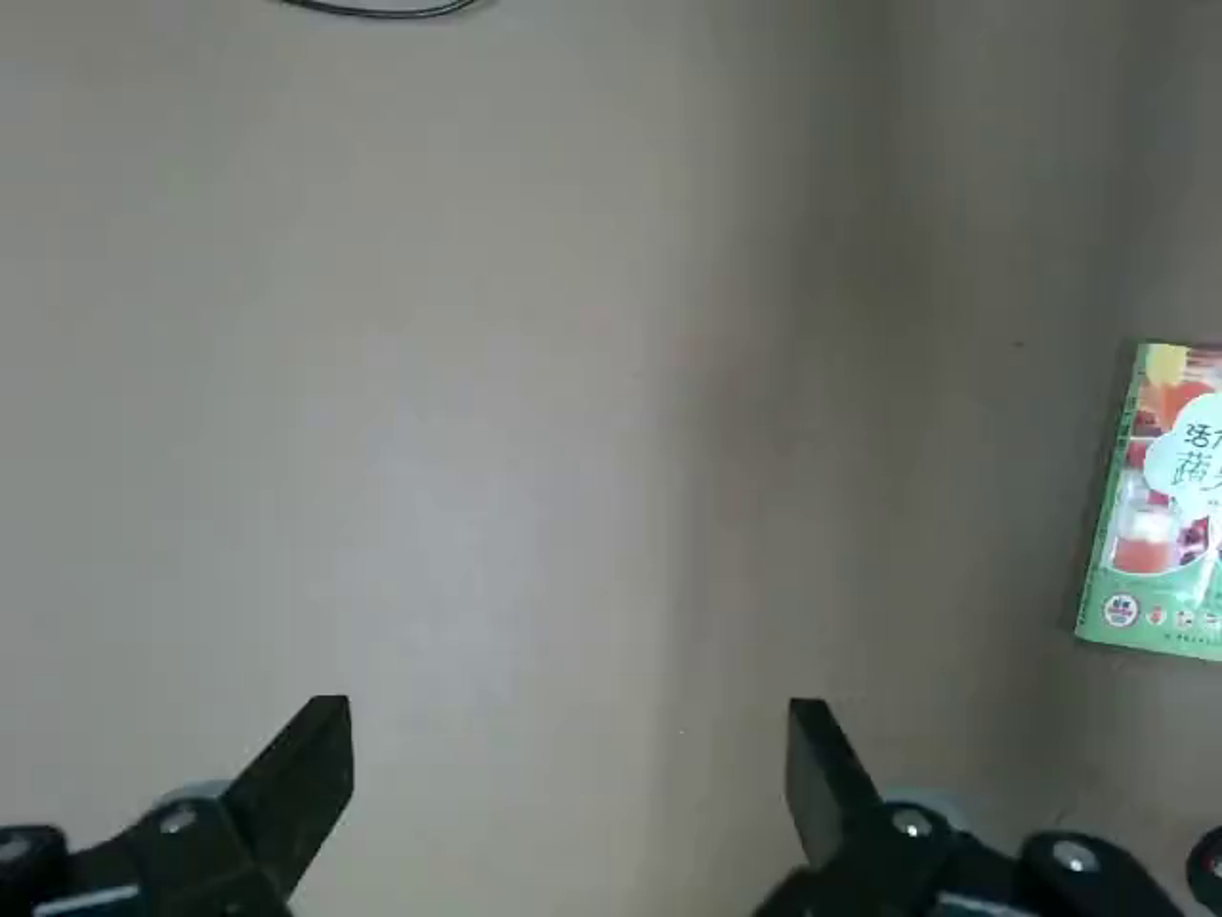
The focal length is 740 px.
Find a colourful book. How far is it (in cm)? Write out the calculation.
Position in the image: (1165, 497)
Edge pixels: (1147, 342), (1147, 650)
Size in pixels = 650 - 342 = 308 px
Physical size ≈ 24.6 cm
Depth = focal length * physical size / size in pixels = 740 * 24.6 / 308 = 59.1 cm
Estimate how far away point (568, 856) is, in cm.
62.2
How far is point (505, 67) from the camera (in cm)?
54.9
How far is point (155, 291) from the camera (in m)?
0.57
